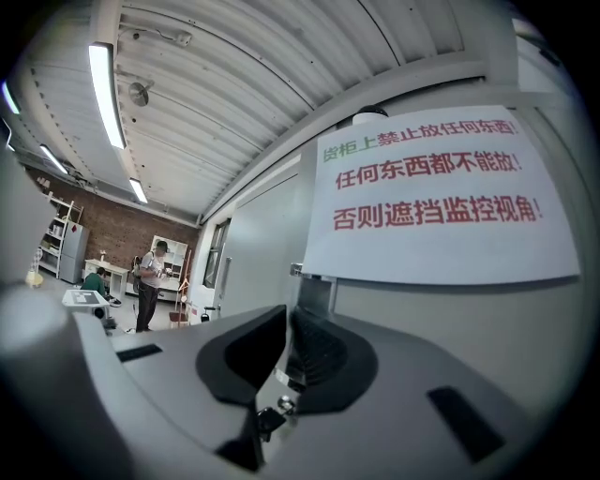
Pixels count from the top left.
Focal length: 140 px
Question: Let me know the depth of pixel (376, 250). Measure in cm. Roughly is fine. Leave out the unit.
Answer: 10

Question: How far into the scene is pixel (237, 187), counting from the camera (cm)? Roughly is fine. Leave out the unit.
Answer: 188

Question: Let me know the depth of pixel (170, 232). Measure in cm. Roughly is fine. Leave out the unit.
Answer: 332

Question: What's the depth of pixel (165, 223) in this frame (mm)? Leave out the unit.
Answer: 3230

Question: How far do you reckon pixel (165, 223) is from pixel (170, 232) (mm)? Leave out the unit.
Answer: 284

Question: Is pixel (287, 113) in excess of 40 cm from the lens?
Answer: Yes.

